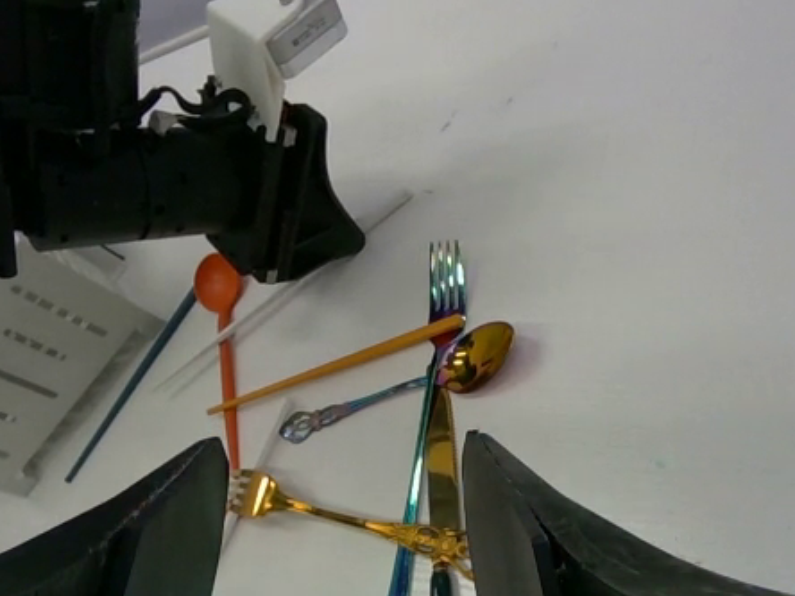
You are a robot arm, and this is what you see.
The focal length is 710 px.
Would a sideways shift to the camera's right take the gripper away from or toward the gold fork at (255, 493)?
away from
Scanning the photo from its left edge to its right, does the centre come before or after the gold fork at (255, 493)?
after
